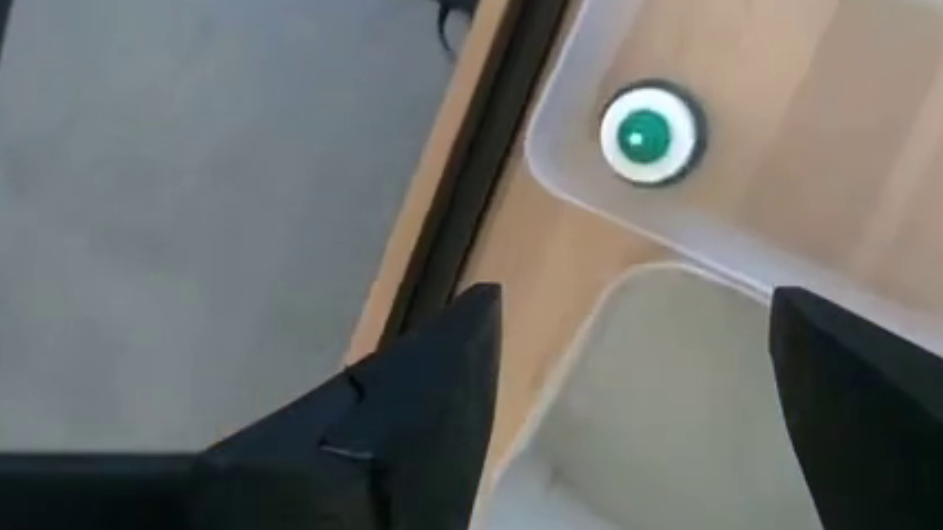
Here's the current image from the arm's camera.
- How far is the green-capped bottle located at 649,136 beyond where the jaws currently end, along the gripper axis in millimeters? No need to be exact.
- 100 mm
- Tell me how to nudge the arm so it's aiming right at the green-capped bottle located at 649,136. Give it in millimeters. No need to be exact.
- 12 mm to the right, then 1 mm up
